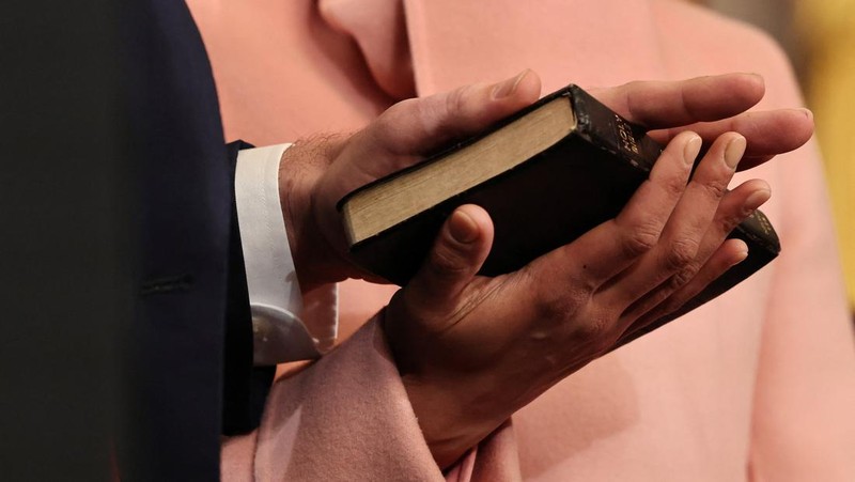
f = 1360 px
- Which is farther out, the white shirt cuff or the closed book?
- The white shirt cuff
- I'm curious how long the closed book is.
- 139 millimeters
